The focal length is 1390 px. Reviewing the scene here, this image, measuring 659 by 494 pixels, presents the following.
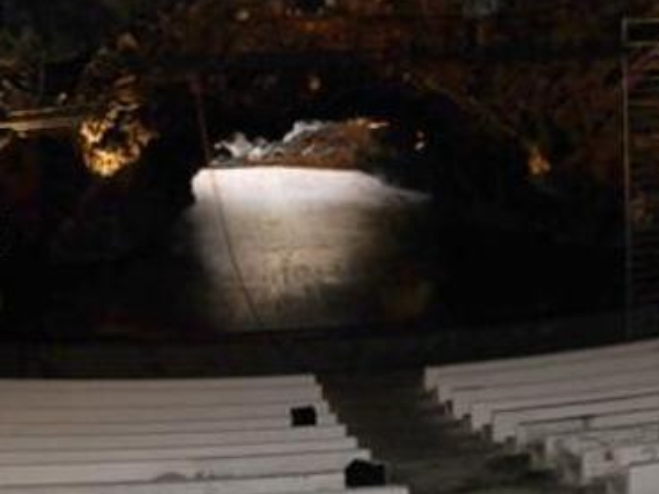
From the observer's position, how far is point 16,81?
11.7m

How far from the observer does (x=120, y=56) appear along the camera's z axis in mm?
13065

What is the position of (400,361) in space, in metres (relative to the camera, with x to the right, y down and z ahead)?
(0.65, 1.03, 12.67)

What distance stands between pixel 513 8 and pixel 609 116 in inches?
82.5

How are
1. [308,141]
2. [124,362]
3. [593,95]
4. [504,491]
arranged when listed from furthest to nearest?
[308,141]
[593,95]
[124,362]
[504,491]

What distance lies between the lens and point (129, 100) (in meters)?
16.3

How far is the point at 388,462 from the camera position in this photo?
8688 millimetres

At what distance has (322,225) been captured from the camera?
19.6 metres

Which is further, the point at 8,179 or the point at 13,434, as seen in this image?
the point at 8,179

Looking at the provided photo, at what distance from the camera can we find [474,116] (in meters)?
17.1

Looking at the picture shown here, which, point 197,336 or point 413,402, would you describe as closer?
point 413,402

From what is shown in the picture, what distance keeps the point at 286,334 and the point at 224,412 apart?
411 centimetres

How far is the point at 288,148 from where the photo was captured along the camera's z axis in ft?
86.4

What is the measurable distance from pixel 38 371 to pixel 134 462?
5.47 metres

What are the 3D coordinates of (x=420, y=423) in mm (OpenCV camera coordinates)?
(642, 1239, 9842)

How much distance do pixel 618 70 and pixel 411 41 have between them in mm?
2257

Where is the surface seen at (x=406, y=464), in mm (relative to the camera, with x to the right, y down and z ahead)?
(471, 1323, 8551)

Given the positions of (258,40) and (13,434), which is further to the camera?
(258,40)

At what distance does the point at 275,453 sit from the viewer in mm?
7365

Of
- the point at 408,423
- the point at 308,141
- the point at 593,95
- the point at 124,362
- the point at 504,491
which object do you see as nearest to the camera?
the point at 504,491

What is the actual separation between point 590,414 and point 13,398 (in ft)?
12.5

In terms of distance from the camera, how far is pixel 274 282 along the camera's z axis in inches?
613

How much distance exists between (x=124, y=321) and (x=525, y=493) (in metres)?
6.92
